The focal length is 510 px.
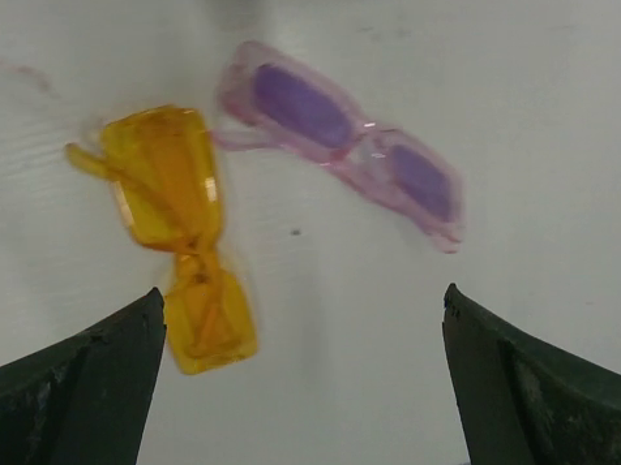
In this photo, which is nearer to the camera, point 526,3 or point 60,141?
point 60,141

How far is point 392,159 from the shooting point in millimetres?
272

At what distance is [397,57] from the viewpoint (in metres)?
0.25

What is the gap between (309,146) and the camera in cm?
25.9

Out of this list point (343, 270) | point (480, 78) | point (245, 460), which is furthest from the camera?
point (245, 460)

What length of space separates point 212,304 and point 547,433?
0.21 m

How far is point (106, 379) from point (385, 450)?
31.7 cm

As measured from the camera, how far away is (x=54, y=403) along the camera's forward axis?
0.09 m

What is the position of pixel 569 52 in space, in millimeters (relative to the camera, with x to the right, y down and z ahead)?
(139, -97, 271)

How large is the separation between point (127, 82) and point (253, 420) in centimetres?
22.1

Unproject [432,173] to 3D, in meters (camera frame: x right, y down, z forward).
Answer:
(0.068, -0.032, 0.282)

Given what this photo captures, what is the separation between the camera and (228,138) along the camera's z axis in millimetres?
248

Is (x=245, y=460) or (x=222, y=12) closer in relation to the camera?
(x=222, y=12)

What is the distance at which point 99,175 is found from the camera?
9.33 inches

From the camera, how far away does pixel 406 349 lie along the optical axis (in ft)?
1.11

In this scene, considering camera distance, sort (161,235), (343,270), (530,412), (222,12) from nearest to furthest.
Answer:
(530,412)
(222,12)
(161,235)
(343,270)

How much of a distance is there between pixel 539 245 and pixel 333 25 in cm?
19.5

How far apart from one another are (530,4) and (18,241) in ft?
0.91

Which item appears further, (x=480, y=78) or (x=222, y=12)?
(x=480, y=78)

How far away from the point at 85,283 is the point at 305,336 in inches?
5.05

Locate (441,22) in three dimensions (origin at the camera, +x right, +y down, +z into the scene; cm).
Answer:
(6.4, -10.2, 24.7)

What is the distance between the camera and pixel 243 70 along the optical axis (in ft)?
0.77

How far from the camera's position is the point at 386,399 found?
0.35 metres
